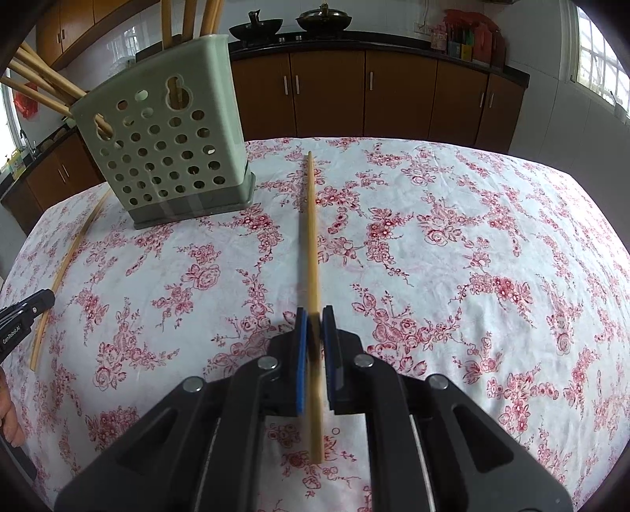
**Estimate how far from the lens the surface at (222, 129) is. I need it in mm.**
144 mm

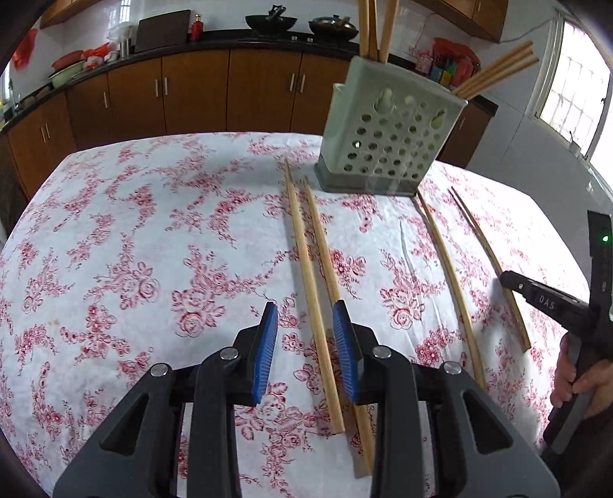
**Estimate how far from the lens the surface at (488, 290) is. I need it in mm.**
199 mm

